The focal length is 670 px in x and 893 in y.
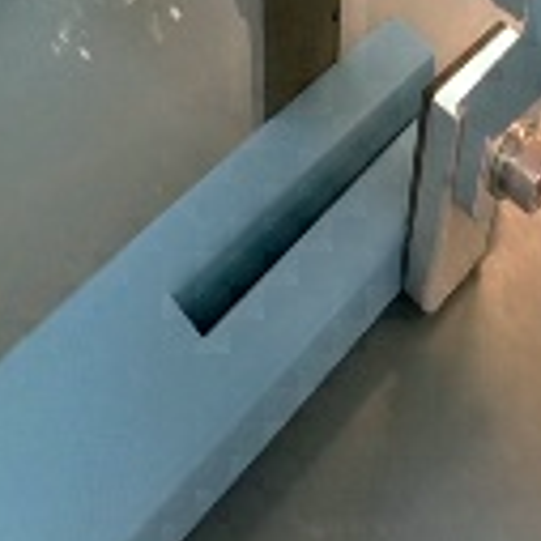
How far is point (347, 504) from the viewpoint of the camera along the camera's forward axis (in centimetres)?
12.2

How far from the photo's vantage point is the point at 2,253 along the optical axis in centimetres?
16.1

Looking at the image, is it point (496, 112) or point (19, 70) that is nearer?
point (496, 112)

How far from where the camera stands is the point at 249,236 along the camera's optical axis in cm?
14.4

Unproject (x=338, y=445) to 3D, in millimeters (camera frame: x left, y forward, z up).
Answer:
(-13, 128, -25)

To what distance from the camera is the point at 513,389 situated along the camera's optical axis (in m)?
0.129

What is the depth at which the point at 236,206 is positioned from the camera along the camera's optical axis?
5.68 inches

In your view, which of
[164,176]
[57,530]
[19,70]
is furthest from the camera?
[19,70]

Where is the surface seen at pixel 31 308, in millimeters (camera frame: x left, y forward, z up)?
(53, 152, -7)

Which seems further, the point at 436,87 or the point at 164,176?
the point at 164,176

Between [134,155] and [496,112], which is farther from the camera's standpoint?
[134,155]

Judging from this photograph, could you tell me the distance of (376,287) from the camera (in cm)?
13.9

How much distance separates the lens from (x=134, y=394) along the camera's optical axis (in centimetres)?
12.5

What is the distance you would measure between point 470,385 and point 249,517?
48mm

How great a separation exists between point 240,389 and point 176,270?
24 millimetres

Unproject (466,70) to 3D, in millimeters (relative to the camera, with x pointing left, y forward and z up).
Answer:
(-35, 118, 27)

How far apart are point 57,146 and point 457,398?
111 millimetres

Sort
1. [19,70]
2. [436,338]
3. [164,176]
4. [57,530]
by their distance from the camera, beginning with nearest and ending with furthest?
[57,530]
[436,338]
[164,176]
[19,70]

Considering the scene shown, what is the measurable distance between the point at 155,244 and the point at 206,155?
3.5 centimetres

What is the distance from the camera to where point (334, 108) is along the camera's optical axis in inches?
6.21

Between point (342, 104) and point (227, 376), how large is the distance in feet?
0.196

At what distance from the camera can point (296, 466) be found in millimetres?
127
